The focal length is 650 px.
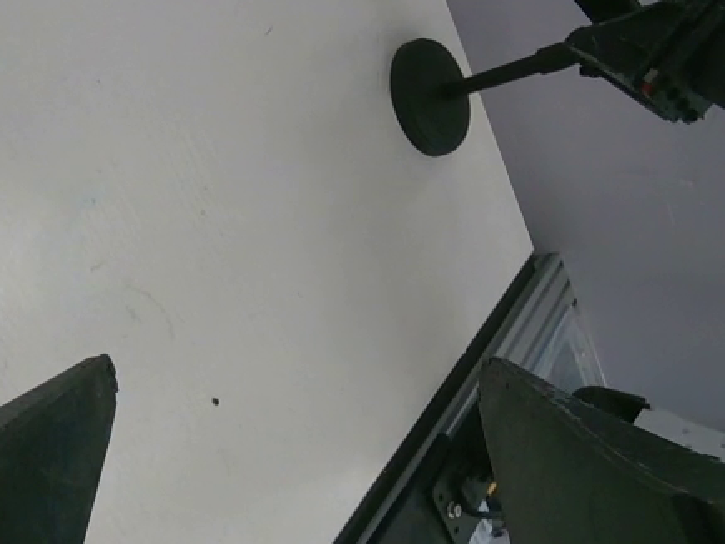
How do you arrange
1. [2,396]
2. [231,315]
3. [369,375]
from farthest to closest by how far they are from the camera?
[369,375] → [231,315] → [2,396]

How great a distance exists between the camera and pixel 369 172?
569 millimetres

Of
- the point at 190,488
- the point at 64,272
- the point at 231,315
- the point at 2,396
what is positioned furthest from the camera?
the point at 231,315

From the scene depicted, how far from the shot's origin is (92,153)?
36.4 centimetres

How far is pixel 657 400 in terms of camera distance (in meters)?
0.899

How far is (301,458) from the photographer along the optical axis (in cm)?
46.7

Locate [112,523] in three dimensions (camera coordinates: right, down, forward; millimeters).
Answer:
(-139, 140, 346)

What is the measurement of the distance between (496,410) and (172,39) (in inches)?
14.43

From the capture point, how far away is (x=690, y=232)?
764 millimetres

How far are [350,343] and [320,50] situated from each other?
0.781 feet

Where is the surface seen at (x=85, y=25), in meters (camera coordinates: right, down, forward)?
(-0.161, -0.143, 0.370)

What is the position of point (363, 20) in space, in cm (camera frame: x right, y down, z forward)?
(0.0, -22.2, 58.6)

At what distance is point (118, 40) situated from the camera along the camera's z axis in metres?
0.387

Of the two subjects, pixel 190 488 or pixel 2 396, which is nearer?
pixel 2 396

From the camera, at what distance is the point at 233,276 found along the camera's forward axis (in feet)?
1.433

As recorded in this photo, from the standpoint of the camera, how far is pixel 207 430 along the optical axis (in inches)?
15.93

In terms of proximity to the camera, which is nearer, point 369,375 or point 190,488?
point 190,488

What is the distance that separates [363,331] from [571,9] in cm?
42.2

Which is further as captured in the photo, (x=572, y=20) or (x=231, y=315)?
(x=572, y=20)

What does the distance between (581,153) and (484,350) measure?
0.264 meters

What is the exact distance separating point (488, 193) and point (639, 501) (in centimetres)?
66.7

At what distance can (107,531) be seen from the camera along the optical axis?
0.343 m

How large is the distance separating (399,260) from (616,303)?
0.397 m
